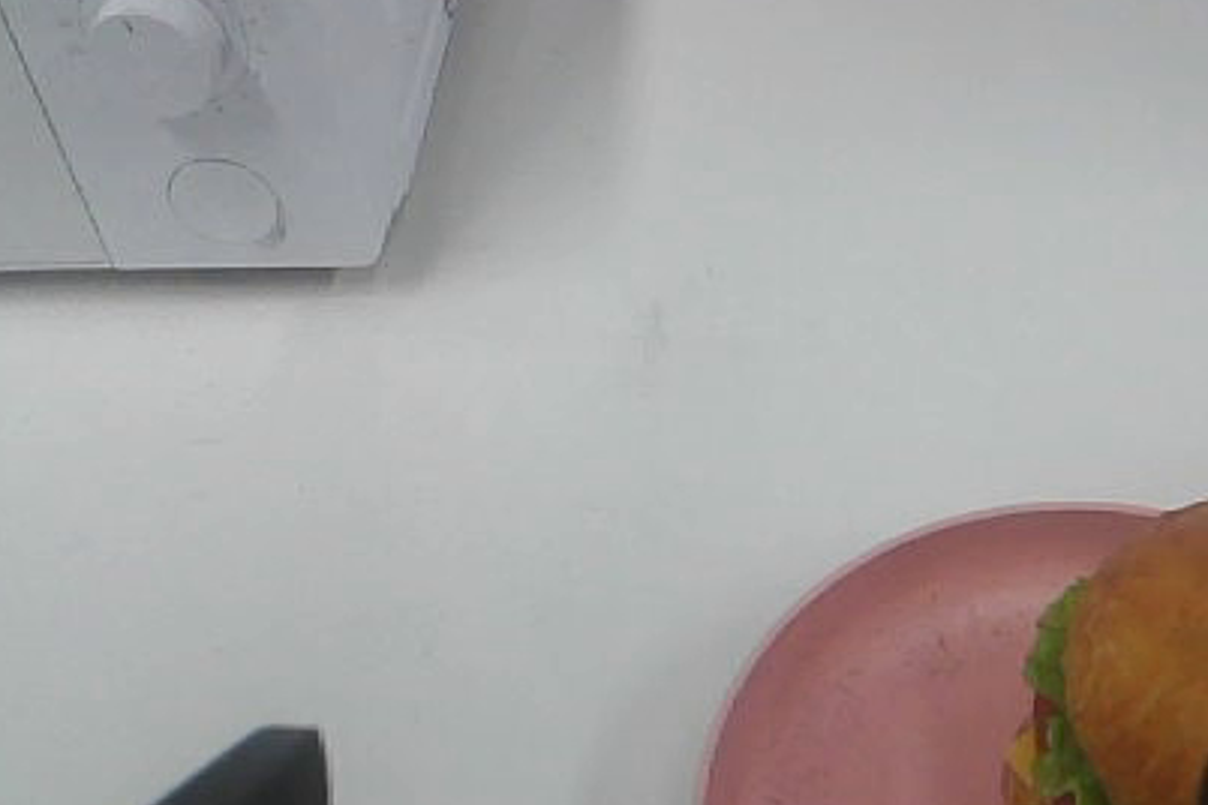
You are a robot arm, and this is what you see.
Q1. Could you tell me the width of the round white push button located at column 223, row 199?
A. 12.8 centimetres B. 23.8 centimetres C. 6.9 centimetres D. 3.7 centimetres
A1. D

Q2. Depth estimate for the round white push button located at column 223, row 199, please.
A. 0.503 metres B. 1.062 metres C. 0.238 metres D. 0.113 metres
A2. A

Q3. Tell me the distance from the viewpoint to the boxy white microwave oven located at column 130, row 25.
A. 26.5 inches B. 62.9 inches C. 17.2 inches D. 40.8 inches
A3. C

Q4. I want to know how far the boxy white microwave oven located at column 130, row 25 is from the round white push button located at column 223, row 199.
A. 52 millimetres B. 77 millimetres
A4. B

